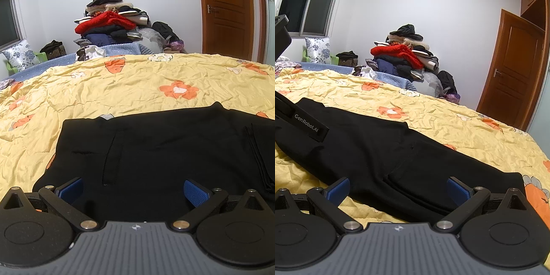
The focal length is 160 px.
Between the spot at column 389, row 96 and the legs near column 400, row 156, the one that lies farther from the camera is the spot at column 389, row 96.
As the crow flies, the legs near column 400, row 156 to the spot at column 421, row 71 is 2.1 metres.
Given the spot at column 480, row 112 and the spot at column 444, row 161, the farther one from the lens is the spot at column 480, row 112.
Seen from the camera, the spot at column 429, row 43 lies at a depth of 2.3 metres.
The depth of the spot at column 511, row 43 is 1.9 metres.
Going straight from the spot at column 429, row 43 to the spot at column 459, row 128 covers 2.3 metres.
